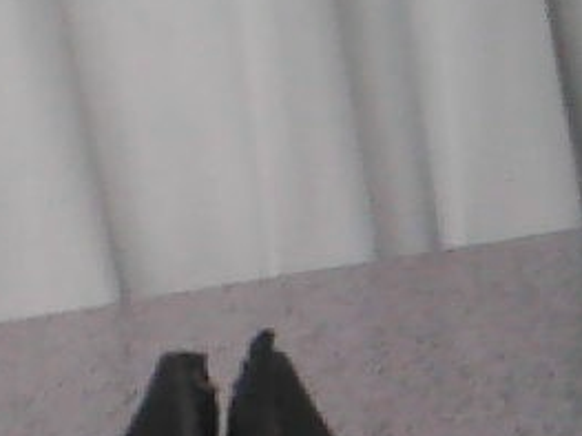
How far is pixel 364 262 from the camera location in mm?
680

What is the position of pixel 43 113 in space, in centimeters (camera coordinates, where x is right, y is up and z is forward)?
(-14.1, 5.9, 61.1)

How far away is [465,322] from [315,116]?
0.146m

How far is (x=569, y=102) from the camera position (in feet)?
2.307

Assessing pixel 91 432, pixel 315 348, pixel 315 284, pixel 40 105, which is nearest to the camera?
pixel 91 432

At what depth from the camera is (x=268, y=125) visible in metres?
0.629

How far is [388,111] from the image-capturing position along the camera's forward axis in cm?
67.5

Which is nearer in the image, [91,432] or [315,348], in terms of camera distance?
[91,432]

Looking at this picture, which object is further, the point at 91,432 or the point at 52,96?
the point at 52,96

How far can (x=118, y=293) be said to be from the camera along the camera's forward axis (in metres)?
0.665

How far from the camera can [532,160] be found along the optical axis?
0.683 m

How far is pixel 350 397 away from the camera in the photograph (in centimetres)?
52.1

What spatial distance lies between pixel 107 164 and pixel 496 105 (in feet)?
0.782

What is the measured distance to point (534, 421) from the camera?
1.598 ft

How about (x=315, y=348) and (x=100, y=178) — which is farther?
(x=100, y=178)

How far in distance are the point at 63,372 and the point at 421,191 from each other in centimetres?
25.3

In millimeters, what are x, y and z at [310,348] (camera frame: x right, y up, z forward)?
(10, -67, 571)

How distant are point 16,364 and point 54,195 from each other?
100 millimetres

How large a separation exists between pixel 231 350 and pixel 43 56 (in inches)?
7.68

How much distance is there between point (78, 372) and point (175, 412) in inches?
19.16

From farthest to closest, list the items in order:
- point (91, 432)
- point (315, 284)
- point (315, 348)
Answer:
point (315, 284)
point (315, 348)
point (91, 432)

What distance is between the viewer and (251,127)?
63.2cm

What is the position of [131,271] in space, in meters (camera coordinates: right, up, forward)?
(-0.100, -0.033, 0.681)
